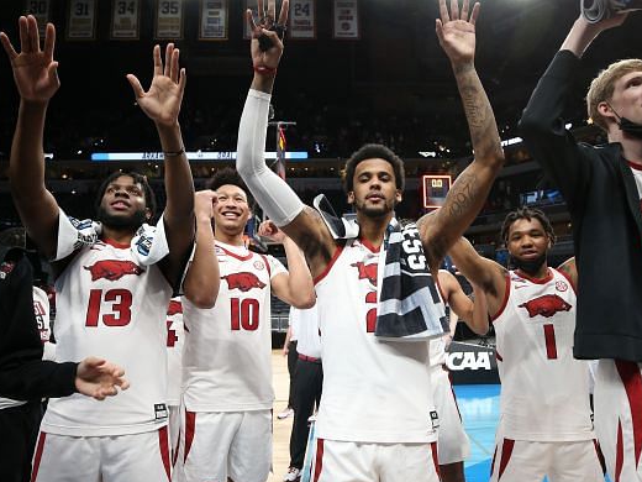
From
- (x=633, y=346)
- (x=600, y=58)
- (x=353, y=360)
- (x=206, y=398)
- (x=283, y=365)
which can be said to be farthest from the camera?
(x=600, y=58)

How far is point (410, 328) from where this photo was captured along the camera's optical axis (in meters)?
2.17

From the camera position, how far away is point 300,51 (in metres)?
26.2

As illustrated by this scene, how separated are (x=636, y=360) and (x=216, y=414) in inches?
88.5

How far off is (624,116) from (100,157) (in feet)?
86.9

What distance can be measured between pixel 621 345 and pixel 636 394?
0.19m

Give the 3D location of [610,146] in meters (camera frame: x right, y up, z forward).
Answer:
(1.21, 0.39, 2.17)

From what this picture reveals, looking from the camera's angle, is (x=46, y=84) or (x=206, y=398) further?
(x=206, y=398)

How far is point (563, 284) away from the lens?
313 cm

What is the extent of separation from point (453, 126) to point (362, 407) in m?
27.5

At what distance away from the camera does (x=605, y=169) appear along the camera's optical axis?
209 cm

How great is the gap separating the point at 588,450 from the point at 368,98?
2684 cm

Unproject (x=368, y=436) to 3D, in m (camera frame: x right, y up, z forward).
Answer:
(0.19, -0.78, 2.07)

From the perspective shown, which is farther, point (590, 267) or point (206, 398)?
point (206, 398)

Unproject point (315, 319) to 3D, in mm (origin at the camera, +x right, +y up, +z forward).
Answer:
(-48, -798, 5344)

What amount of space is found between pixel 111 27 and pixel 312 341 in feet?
36.5

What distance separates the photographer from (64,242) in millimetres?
2655

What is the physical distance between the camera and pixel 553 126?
1.97m

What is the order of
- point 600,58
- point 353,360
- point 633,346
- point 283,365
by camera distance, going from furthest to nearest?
point 600,58, point 283,365, point 353,360, point 633,346

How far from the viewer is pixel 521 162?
27.6 meters

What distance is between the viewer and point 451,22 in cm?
244

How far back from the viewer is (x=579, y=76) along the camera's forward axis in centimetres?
2636

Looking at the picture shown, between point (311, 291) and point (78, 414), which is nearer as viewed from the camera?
point (78, 414)
